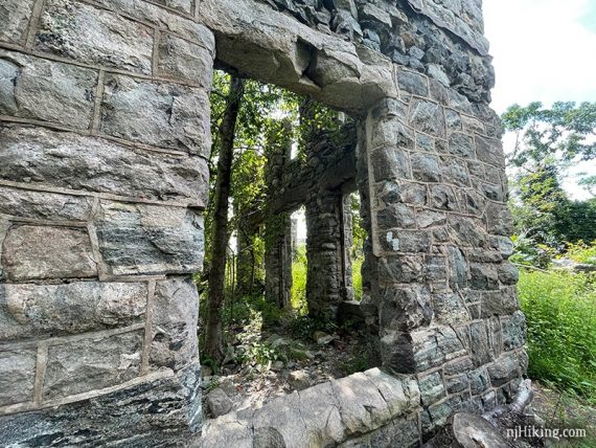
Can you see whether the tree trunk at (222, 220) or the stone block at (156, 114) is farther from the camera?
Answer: the tree trunk
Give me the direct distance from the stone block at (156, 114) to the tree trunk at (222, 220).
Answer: around 1.67 m
